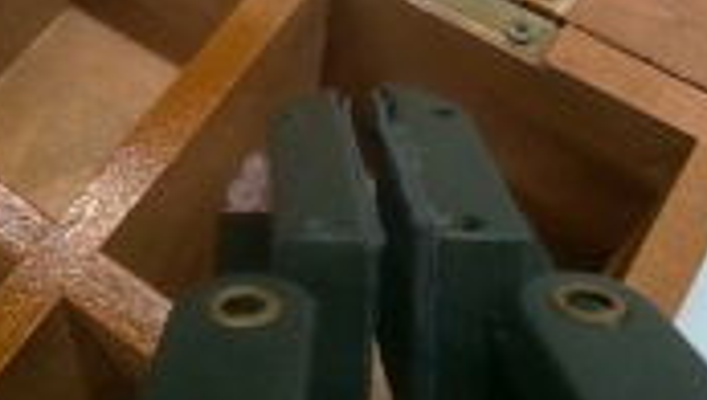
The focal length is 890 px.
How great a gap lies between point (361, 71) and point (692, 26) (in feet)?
0.17

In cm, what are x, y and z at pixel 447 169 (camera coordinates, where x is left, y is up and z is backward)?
(-0.9, 0.3, -8.8)

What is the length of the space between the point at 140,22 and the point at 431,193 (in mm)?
117

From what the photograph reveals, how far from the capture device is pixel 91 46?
0.18m

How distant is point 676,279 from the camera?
0.370 ft

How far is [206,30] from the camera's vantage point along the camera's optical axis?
171 mm

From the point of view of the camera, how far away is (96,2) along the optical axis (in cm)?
18.4

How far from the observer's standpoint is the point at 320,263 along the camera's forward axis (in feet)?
0.26

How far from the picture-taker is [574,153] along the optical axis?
0.14 m

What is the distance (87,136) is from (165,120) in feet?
0.20

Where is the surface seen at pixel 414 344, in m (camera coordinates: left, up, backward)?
(-0.005, -0.012, -0.080)

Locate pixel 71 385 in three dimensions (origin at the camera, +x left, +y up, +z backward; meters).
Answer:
(0.036, -0.024, -0.114)

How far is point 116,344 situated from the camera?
111 millimetres

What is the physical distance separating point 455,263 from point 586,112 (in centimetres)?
5.9

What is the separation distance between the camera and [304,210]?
0.08m

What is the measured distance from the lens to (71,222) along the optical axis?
112 mm
